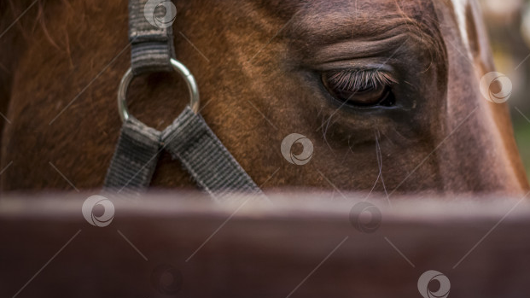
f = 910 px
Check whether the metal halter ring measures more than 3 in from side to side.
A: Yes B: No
B
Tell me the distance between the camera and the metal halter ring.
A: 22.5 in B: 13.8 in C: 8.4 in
A
